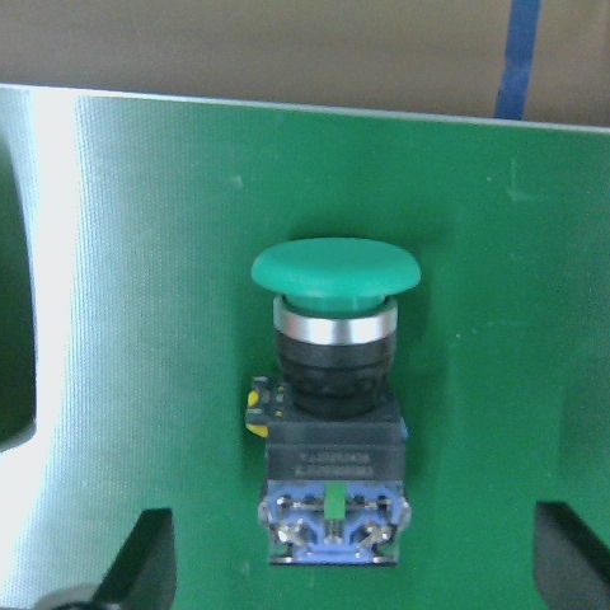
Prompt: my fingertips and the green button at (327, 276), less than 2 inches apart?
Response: No

